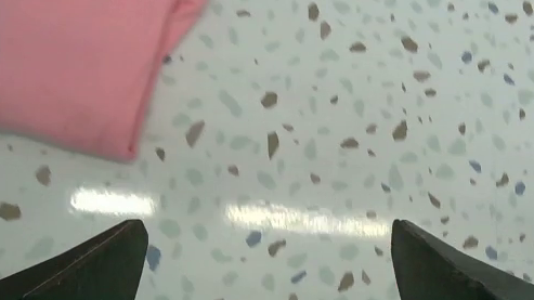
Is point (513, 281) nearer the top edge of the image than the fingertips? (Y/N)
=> N
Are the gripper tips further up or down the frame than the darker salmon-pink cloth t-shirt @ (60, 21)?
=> down
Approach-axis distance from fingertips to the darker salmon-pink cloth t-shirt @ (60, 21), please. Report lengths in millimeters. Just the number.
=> 252
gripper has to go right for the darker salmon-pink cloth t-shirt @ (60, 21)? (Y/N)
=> N
